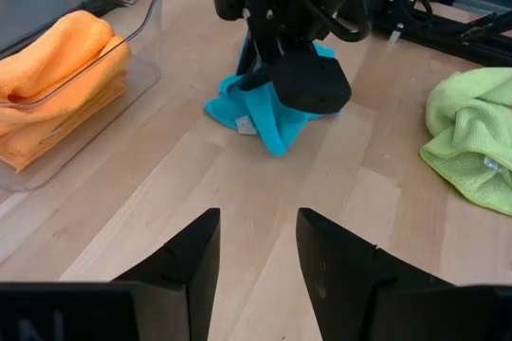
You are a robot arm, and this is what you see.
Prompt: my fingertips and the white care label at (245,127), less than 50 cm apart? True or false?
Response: True

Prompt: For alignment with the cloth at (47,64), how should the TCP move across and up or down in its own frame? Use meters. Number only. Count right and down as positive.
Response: [-0.175, -0.054]

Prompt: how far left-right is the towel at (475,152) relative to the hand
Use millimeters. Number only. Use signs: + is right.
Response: +244

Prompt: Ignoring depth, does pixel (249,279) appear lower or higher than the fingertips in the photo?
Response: Lower

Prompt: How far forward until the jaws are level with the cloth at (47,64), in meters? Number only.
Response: 0.194

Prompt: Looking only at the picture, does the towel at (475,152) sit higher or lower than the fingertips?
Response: Higher

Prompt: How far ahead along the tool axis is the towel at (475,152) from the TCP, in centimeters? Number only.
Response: 20.8

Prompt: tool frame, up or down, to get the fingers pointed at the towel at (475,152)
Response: down

